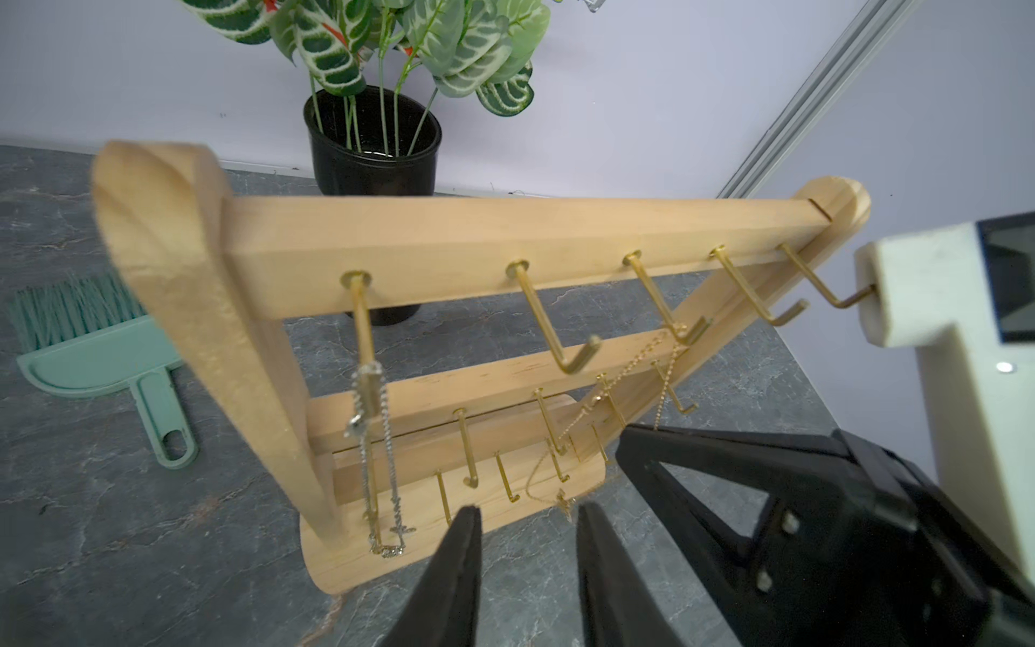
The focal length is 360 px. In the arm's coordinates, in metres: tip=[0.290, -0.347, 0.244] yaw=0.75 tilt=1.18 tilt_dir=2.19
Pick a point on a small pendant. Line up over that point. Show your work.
Small pendant: at (563, 497)
Going straight down, the gripper lands at: (427, 597)
Offset right in the picture ≈ 0.102 m
Offset up in the picture ≈ 0.067 m
Picture right, in the arm's axes = (cos(yaw), sin(yaw)) = (cos(0.75), sin(0.75)) = (0.732, 0.682)
Picture up, in the arm's axes = (-sin(yaw), cos(yaw)) = (-0.682, 0.732)
Move = offset right × picture right + offset up × picture up = 0.102 × (0.732, 0.682) + 0.067 × (-0.682, 0.732) = (0.029, 0.119) m
New position = tip + move = (0.290, -0.347) + (0.029, 0.119) = (0.319, -0.228) m
Length of the move = √(0.029² + 0.119²) = 0.122 m
Already lined up (within 0.02 m)? 0.122 ≥ 0.02, so no
